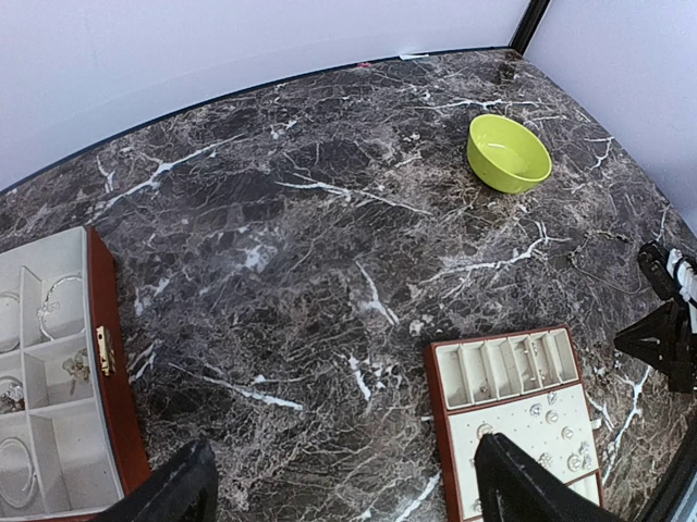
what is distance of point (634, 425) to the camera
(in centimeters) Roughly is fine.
30 cm
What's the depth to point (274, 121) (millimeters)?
437 mm
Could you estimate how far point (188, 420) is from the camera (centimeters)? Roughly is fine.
26 cm
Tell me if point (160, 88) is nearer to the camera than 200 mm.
no
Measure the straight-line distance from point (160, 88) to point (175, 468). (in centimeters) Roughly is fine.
47 cm
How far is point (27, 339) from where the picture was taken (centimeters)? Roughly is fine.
24 cm
